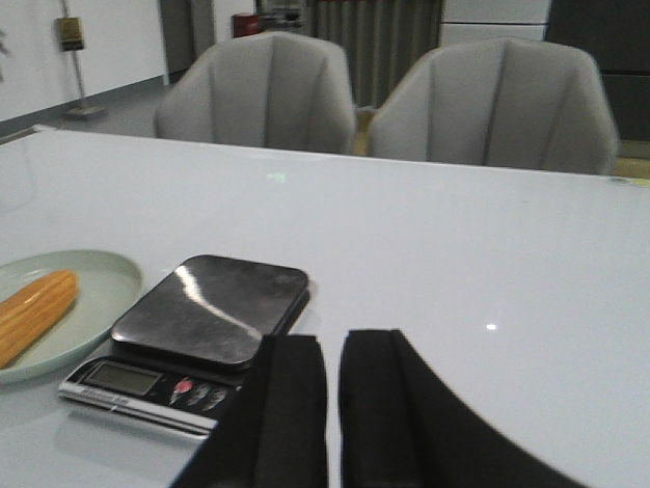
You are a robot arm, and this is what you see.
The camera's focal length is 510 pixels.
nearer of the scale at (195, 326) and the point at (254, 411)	the point at (254, 411)
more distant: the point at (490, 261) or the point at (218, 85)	the point at (218, 85)
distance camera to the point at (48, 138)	107 cm
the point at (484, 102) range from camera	110 cm
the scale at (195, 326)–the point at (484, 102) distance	90 cm
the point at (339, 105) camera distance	111 cm
